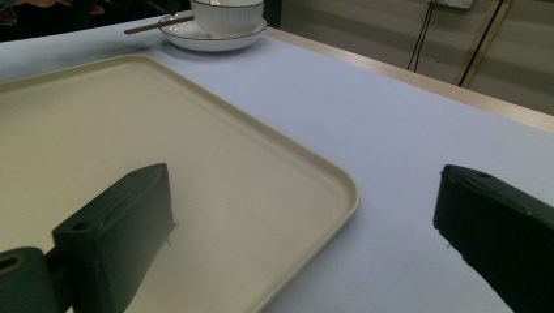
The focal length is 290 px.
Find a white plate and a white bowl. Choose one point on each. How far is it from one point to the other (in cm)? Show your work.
White plate: pixel (214, 42), depth ≈ 40.9 cm
White bowl: pixel (228, 17), depth ≈ 41.0 cm
Gap across the image ≈ 4.1 cm
Depth gap = 41.0 − 40.9 = 0.1 cm
Straight-line distance = √(gap across the image² + depth gap²) = √(4.1² + 0.1²) = 4.1 cm
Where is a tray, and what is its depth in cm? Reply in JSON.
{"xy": [110, 116], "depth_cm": 29.5}
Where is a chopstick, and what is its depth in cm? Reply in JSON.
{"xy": [182, 20], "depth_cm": 46.2}
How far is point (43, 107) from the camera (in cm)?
30.4
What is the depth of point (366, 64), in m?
0.468
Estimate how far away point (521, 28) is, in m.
1.088
